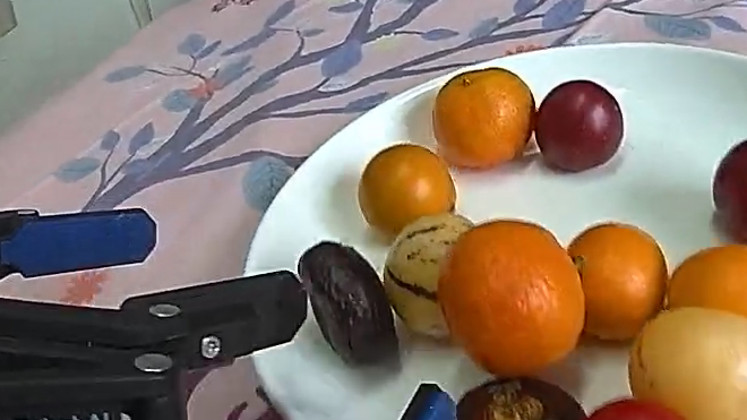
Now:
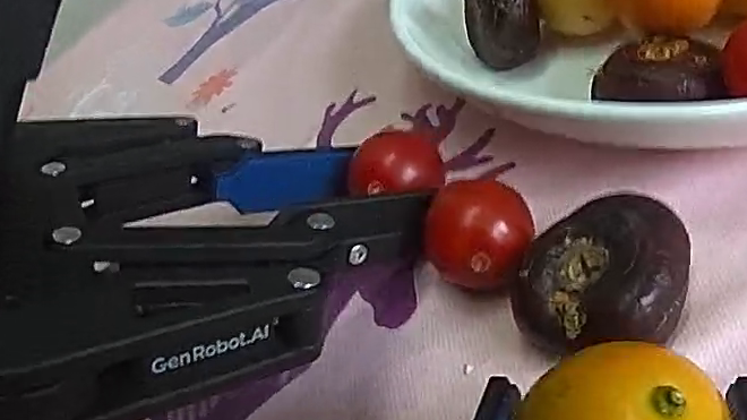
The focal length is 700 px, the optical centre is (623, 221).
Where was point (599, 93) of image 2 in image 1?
out of view
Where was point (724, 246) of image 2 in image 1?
out of view
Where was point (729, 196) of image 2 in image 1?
out of view
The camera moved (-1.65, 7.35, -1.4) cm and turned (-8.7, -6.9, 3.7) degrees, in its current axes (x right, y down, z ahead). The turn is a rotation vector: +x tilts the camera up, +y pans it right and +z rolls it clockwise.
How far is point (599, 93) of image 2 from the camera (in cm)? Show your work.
In image 1: out of view, so can't triangulate
Depth by eye ≈ 19.9 cm
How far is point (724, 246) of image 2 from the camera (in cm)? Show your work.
In image 1: out of view, so can't triangulate
Depth by eye ≈ 18.8 cm
